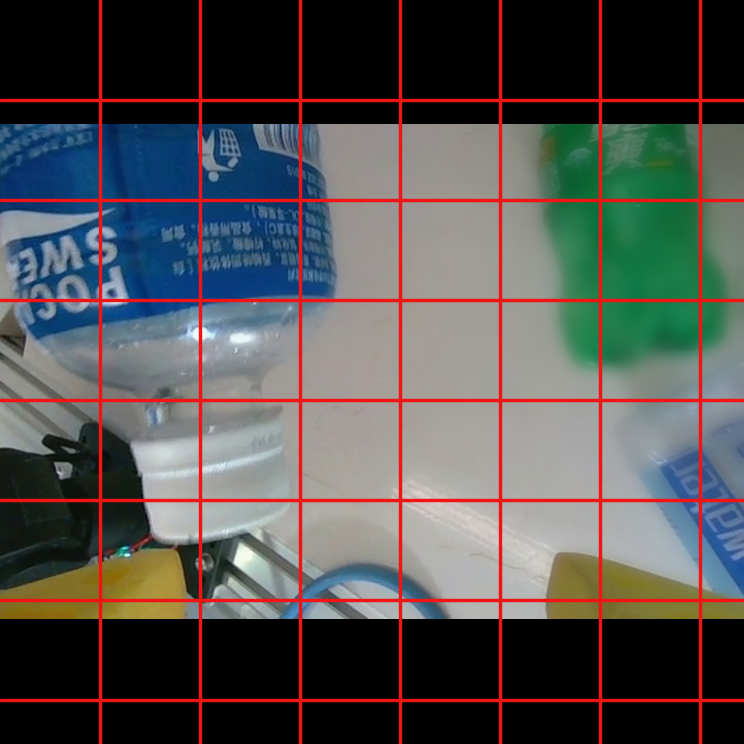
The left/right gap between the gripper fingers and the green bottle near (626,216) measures 3.9 inches right.
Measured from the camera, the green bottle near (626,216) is 8.1 inches away.
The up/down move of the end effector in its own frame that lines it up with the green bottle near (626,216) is 1.4 inches up.
